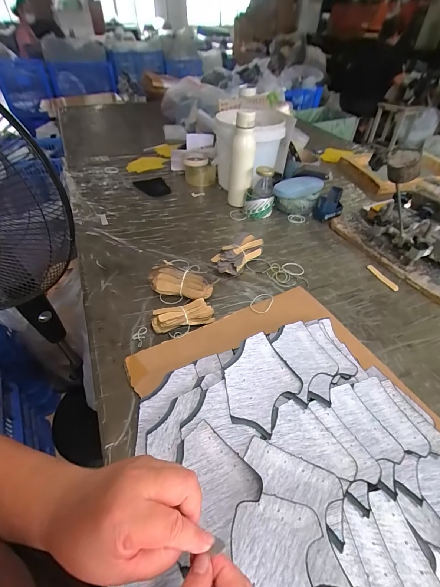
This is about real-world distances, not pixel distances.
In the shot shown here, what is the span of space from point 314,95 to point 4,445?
2.514 meters

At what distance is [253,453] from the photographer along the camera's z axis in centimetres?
33.2

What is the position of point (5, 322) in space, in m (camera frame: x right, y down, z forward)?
(-0.602, 0.083, 0.787)

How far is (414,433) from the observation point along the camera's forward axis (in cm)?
34.4

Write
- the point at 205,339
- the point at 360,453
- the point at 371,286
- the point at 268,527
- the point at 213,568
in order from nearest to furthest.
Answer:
the point at 213,568 < the point at 268,527 < the point at 360,453 < the point at 205,339 < the point at 371,286

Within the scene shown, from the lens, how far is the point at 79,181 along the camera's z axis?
90.9 cm

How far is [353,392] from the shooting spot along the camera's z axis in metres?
0.388

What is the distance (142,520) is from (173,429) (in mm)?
162

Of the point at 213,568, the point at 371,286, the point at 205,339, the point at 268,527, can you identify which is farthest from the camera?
the point at 371,286

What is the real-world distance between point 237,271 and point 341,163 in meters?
0.751

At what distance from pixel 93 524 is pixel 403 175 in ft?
1.967

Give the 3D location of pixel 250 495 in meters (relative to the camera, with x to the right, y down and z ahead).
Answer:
(0.032, 0.213, 0.296)

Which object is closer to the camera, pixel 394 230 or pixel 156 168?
pixel 394 230

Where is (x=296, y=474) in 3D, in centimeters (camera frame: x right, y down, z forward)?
(8.5, 19.8, 30.9)

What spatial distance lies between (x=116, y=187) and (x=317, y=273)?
2.237 ft

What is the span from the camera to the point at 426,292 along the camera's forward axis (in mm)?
585

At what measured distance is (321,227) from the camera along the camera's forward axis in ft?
2.517

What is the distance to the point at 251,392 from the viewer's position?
0.385m

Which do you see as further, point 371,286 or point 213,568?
point 371,286

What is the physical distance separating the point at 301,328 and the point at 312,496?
235 mm

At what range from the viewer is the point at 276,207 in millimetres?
824

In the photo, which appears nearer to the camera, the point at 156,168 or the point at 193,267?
the point at 193,267

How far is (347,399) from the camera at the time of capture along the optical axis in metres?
0.382
